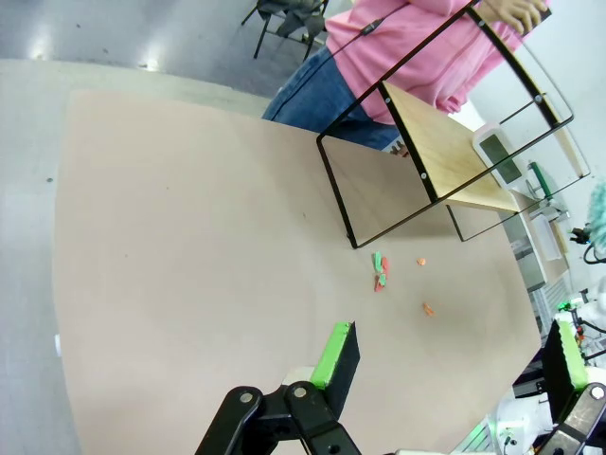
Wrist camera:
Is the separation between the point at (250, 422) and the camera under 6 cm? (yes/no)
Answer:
No.
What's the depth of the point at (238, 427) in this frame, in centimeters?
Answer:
In camera coordinates, the point at (238, 427) has a depth of 8.4 cm.
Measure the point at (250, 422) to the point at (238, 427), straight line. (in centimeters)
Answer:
The straight-line distance between the point at (250, 422) and the point at (238, 427) is 0.6 cm.
